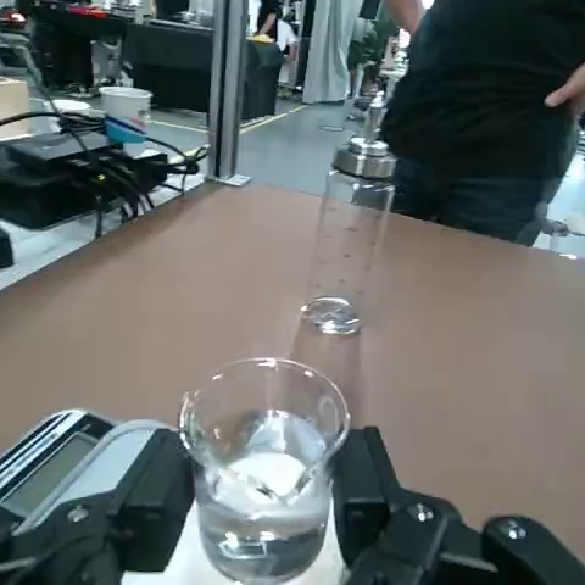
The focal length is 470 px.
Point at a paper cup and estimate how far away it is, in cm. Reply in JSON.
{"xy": [127, 104], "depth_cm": 66.9}
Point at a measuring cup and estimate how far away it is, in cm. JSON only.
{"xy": [265, 425], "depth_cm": 15.2}
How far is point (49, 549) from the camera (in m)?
0.094
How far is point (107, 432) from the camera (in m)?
0.286
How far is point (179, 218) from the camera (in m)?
0.635
